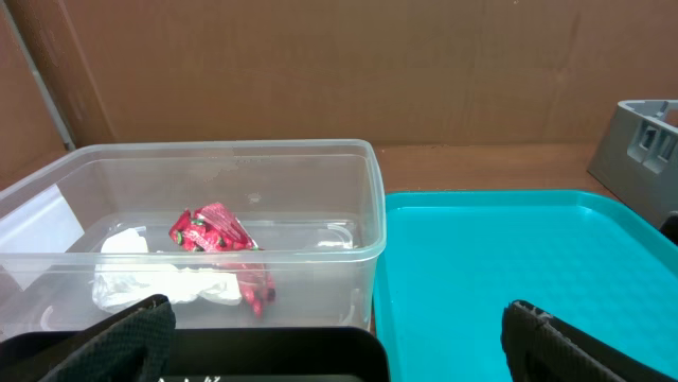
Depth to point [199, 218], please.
About 33.6 centimeters.
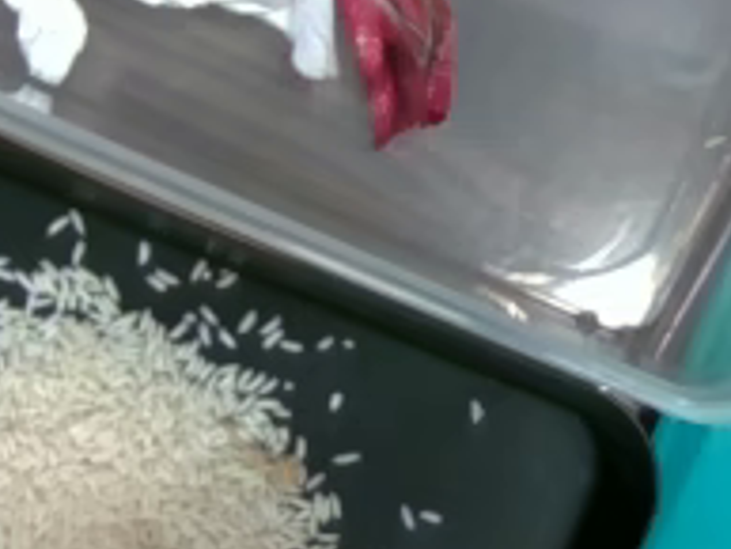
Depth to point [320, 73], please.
About 31.6 centimeters.
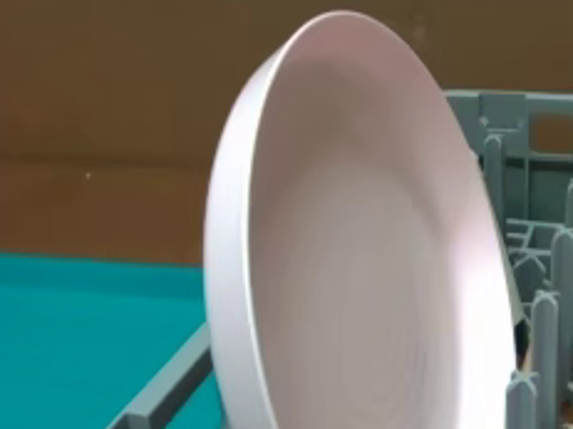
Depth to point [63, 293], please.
About 53.2 centimeters.
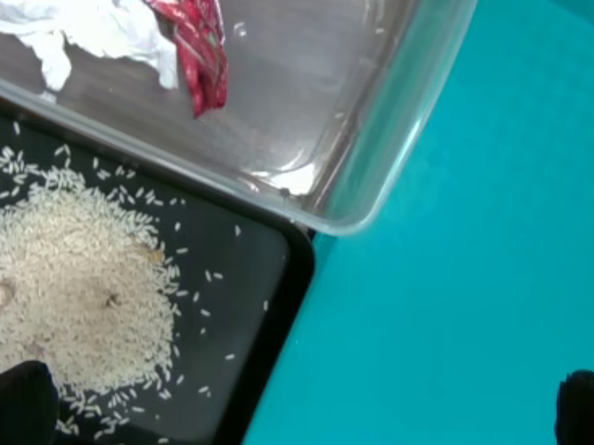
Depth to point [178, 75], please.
About 31.8 centimeters.
